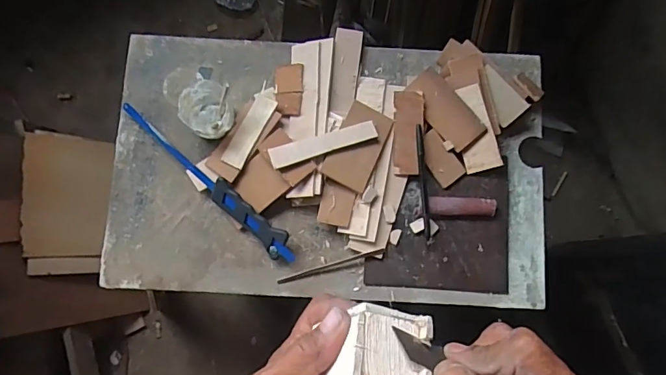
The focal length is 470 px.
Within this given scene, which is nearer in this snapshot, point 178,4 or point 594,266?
point 594,266

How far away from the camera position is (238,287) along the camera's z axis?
603 mm

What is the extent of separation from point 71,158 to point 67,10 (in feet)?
1.622

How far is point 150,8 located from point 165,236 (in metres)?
0.852

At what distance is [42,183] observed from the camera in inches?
37.54

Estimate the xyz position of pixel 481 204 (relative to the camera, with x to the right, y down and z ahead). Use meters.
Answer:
(0.191, 0.022, 0.603)

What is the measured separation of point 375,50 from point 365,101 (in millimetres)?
81

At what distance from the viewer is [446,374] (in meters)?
0.237

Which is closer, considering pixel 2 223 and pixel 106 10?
pixel 2 223

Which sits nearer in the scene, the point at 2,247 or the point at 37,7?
the point at 2,247

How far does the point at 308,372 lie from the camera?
0.242 meters

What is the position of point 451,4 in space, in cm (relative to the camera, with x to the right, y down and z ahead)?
(26.2, -40.4, 103.8)

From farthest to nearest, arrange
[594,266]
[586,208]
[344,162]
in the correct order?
[586,208] → [594,266] → [344,162]

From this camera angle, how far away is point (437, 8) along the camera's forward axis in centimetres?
100.5

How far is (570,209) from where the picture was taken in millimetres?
1176

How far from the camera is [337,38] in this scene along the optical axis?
0.637 meters

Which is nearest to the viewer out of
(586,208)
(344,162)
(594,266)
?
(344,162)

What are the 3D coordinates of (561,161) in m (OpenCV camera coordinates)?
(0.571, -0.066, 1.174)

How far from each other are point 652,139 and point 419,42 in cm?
54.9

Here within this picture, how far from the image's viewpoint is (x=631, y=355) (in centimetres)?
84.7

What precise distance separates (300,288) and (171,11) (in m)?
0.936

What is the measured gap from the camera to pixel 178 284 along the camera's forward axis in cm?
60.3

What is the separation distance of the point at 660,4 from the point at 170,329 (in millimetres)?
1269
